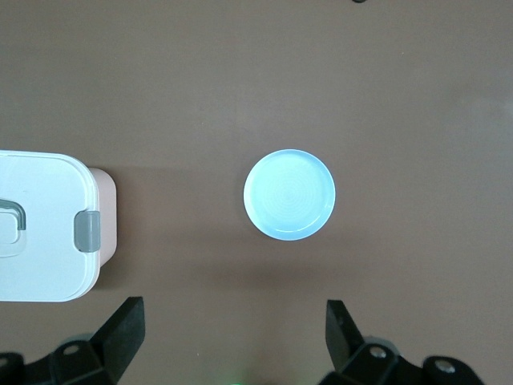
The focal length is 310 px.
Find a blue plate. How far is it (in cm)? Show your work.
Location: (289, 188)
Edges: (257, 227), (321, 162)
Size in the image = sqrt((321 - 257)^2 + (227 - 162)^2) = 91 px
Actual size: about 18.5 cm
Depth = focal length * actual size / size in the image = 310 * 18.5 / 91 = 63.0 cm
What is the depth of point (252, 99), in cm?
62.4
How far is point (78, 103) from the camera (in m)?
0.62
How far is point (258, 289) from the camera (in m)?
0.66
